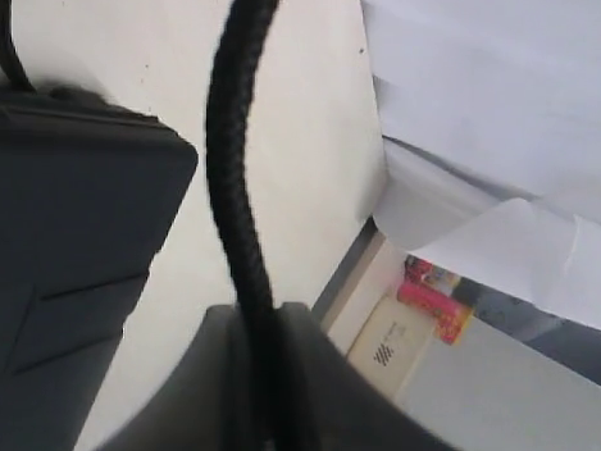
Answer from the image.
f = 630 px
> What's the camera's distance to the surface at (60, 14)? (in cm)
27.3 cm.
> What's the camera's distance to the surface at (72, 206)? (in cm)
24.3 cm.
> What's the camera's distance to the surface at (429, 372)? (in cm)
227.6 cm.
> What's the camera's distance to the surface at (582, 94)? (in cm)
52.3 cm.
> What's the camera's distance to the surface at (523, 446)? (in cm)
213.5 cm.
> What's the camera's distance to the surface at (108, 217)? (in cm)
26.8 cm.
